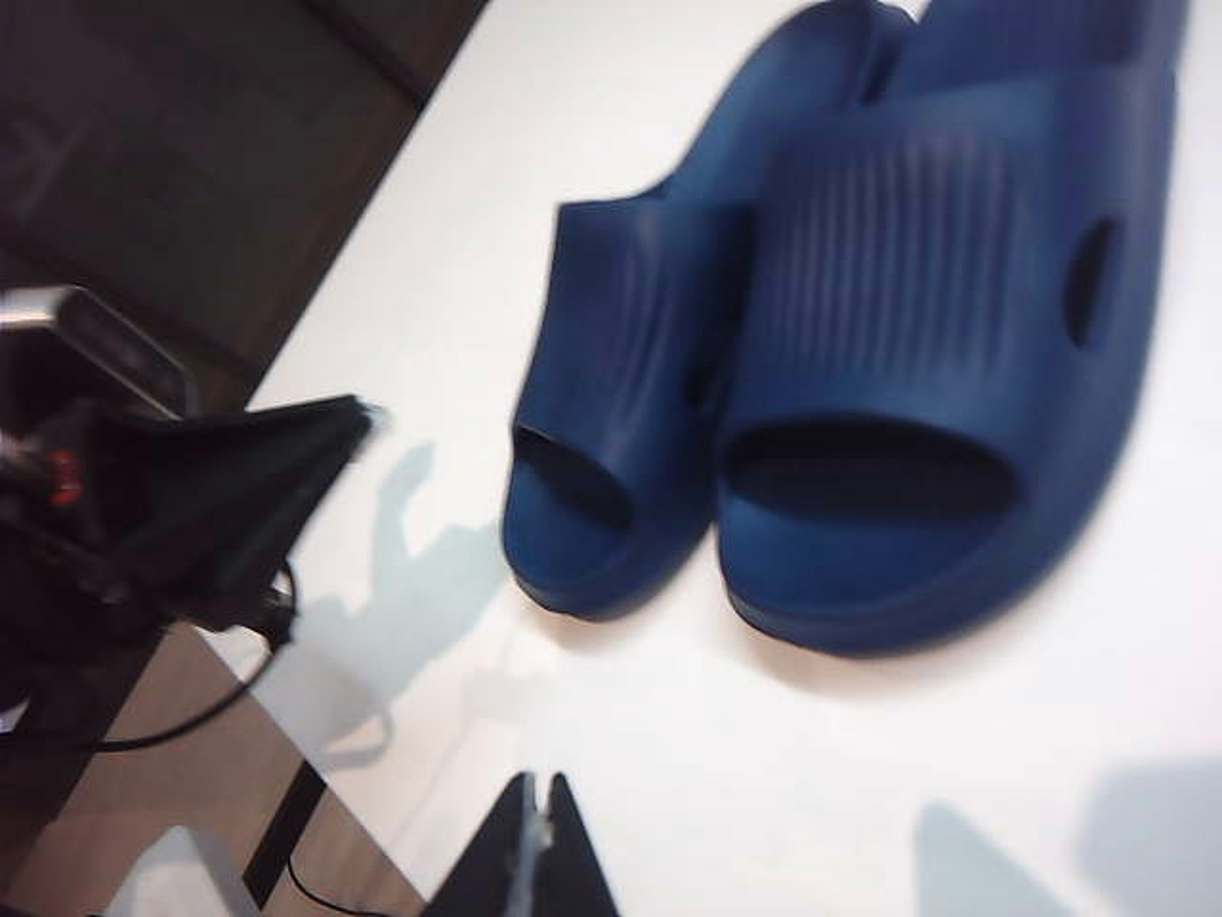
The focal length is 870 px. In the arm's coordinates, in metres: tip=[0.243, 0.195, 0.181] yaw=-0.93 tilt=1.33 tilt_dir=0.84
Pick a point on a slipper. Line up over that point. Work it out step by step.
Slipper: pixel (944, 344)
Going straight down, the gripper lands: below the picture
Offset right in the picture ≈ 0.035 m
Offset up in the picture ≈ 0.132 m
Picture right, in the arm's axes = (cos(yaw), sin(yaw)) = (cos(-0.93), sin(-0.93)) = (0.598, -0.802)
Picture up, in the arm's axes = (-sin(yaw), cos(yaw)) = (0.802, 0.598)
Move = offset right · picture right + offset up · picture up = 0.035 · (0.598, -0.802) + 0.132 · (0.802, 0.598) = (0.127, 0.051) m
New position = tip + move = (0.243, 0.195) + (0.127, 0.051) = (0.370, 0.246) m
Length of the move = √(0.127² + 0.051²) = 0.137 m
Lined up before the move (within 0.02 m)? 0.137 ≥ 0.02, so no
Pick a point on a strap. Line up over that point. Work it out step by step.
Strap: pixel (930, 230)
Going straight down, the gripper lands: below the picture
Offset right in the picture ≈ 0.044 m
Offset up in the picture ≈ 0.157 m
Picture right, in the arm's axes = (cos(yaw), sin(yaw)) = (cos(-0.93), sin(-0.93)) = (0.598, -0.802)
Picture up, in the arm's axes = (-sin(yaw), cos(yaw)) = (0.802, 0.598)
Move = offset right · picture right + offset up · picture up = 0.044 · (0.598, -0.802) + 0.157 · (0.802, 0.598) = (0.152, 0.059) m
New position = tip + move = (0.243, 0.195) + (0.152, 0.059) = (0.395, 0.254) m
Length of the move = √(0.152² + 0.059²) = 0.163 m
Lined up before the move (within 0.02 m)? 0.163 ≥ 0.02, so no
